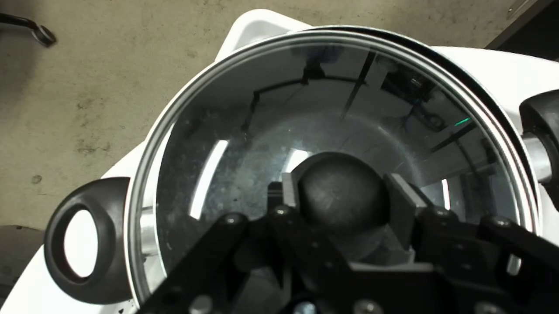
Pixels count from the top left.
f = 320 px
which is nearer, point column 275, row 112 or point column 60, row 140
point column 275, row 112

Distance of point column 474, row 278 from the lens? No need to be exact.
approx. 84 mm

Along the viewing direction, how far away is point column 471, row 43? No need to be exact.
approx. 1153 mm

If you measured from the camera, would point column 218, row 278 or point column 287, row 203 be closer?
point column 218, row 278

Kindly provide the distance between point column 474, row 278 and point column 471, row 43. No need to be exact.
approx. 1322 mm

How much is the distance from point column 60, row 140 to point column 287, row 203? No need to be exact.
approx. 1271 mm

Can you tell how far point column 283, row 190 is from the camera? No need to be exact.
approx. 149 mm

